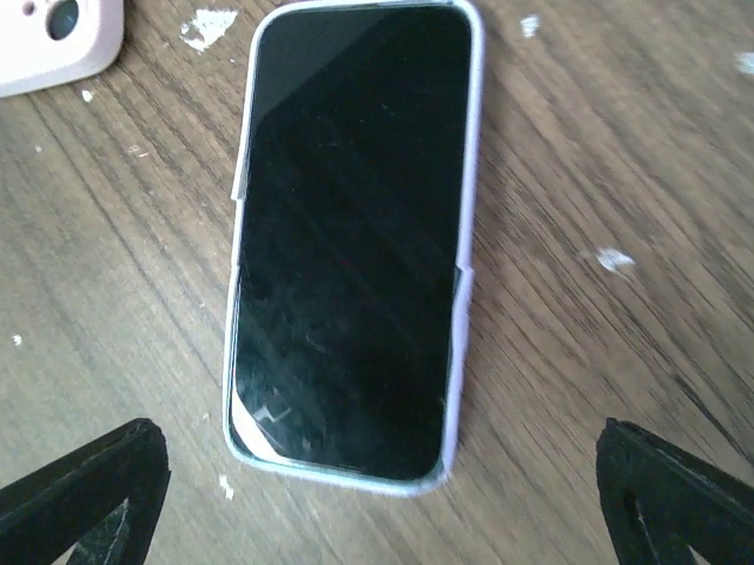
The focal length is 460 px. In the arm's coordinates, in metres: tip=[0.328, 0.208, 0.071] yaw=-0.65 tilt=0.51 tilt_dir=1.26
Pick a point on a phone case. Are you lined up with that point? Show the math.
Phone case: at (43, 61)
Where the gripper would land: (409, 402)
Error right in the image: about -0.135 m
Error up in the image: about 0.118 m
Image right, in the arm's axes = (cos(yaw), sin(yaw)) = (cos(-0.65), sin(-0.65)) = (0.796, -0.605)
Image up, in the arm's axes = (-sin(yaw), cos(yaw)) = (0.605, 0.796)
Move = error right * image right + error up * image up = -0.135 * (0.796, -0.605) + 0.118 * (0.605, 0.796) = (-0.036, 0.176) m
New position = tip + move = (0.328, 0.208) + (-0.036, 0.176) = (0.292, 0.384) m
Distance to move = sqrt((-0.036)^2 + 0.176^2) = 0.180 m
Lined up (within 0.02 m)? 0.180 >= 0.02, so no
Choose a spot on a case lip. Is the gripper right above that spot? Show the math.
Case lip: at (436, 477)
Where the gripper would land: (409, 402)
Error right in the image: about 0.008 m
Error up in the image: about -0.023 m
Image right, in the arm's axes = (cos(yaw), sin(yaw)) = (cos(-0.65), sin(-0.65)) = (0.796, -0.605)
Image up, in the arm's axes = (-sin(yaw), cos(yaw)) = (0.605, 0.796)
Move = error right * image right + error up * image up = 0.008 * (0.796, -0.605) + (-0.023) * (0.605, 0.796) = (-0.008, -0.023) m
New position = tip + move = (0.328, 0.208) + (-0.008, -0.023) = (0.320, 0.185) m
Distance to move = sqrt((-0.008)^2 + (-0.023)^2) = 0.024 m
Lined up (within 0.02 m)? 0.024 >= 0.02, so no
